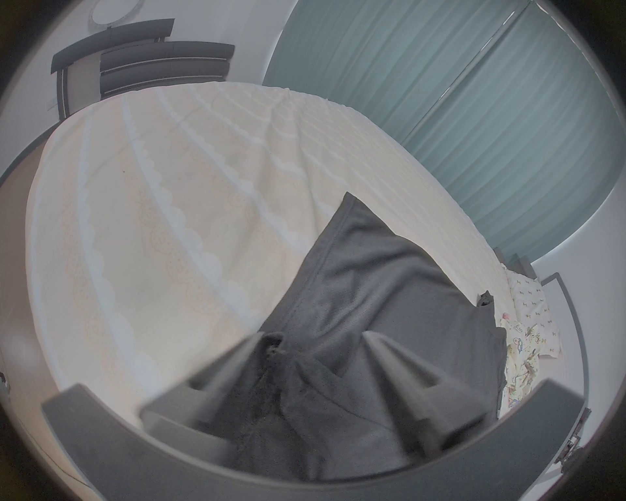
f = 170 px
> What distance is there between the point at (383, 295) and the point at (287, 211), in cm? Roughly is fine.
Roughly 13 centimeters.
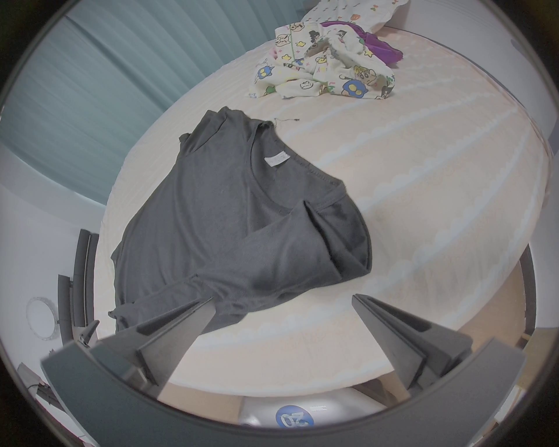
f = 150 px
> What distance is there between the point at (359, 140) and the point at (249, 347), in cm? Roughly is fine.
Roughly 29 centimeters.
